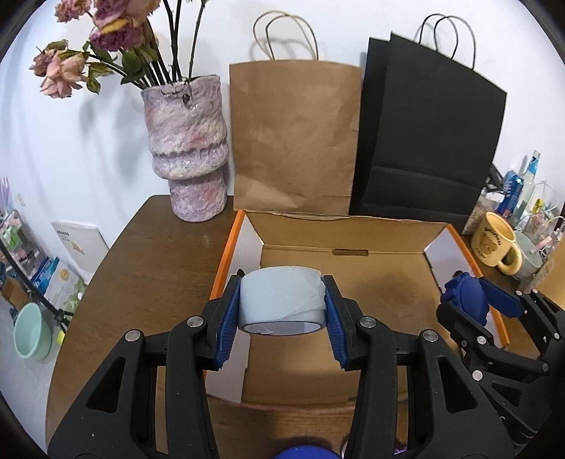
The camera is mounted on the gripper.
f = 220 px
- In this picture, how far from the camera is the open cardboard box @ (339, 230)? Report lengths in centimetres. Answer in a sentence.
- In camera coordinates, the open cardboard box @ (339, 230) has a depth of 29 cm.
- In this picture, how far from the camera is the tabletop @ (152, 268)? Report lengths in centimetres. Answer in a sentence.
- In camera coordinates, the tabletop @ (152, 268) has a depth of 28 cm.
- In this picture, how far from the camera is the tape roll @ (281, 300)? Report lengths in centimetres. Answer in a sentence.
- In camera coordinates, the tape roll @ (281, 300) has a depth of 9 cm.
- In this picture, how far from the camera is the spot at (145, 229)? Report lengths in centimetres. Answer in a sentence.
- In camera coordinates, the spot at (145, 229) has a depth of 35 cm.
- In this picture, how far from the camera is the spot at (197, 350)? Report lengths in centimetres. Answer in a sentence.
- In camera coordinates, the spot at (197, 350) has a depth of 6 cm.
